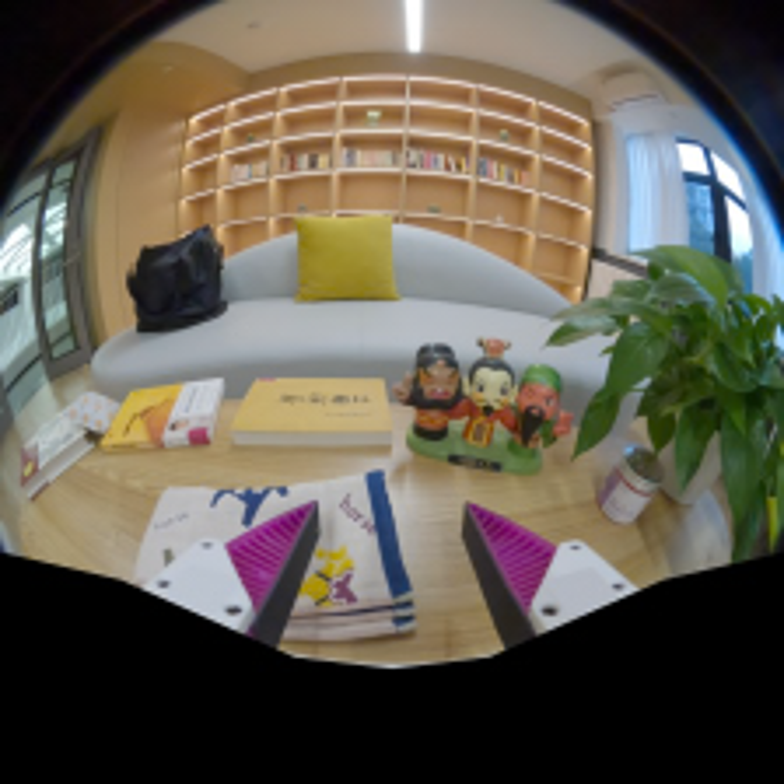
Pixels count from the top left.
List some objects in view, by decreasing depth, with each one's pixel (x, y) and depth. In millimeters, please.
light gray sofa: [456, 292]; 1249 mm
yellow pillow: [337, 257]; 1094 mm
black leather bag: [176, 285]; 769 mm
yellow book: [274, 411]; 379 mm
yellow book: [173, 414]; 359 mm
colorful figurine: [432, 390]; 333 mm
colorful figurine: [488, 390]; 320 mm
colorful figurine: [540, 418]; 311 mm
white tin can: [635, 481]; 239 mm
white printed cloth: [355, 582]; 204 mm

